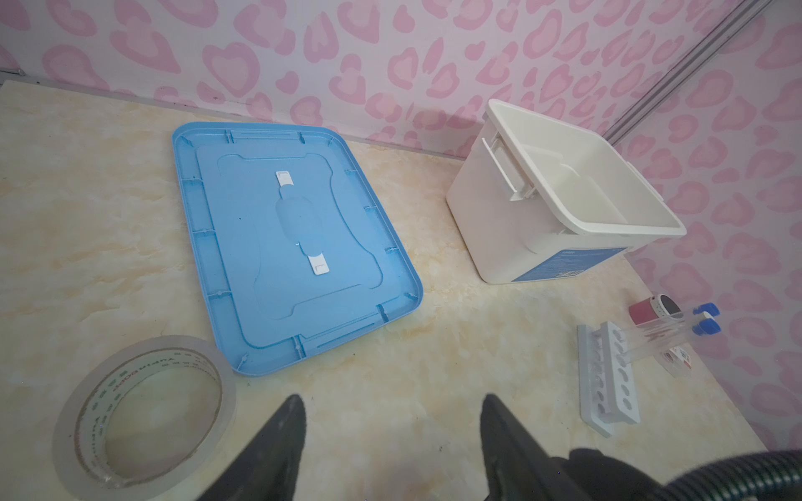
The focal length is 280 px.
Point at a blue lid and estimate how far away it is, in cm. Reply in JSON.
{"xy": [307, 274], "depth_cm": 33.9}
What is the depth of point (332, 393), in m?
0.286
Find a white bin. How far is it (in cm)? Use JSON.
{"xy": [552, 204], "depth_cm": 31.9}
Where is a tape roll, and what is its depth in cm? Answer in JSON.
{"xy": [90, 479], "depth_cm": 16.8}
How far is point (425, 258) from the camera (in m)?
0.437
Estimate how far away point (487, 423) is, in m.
0.087
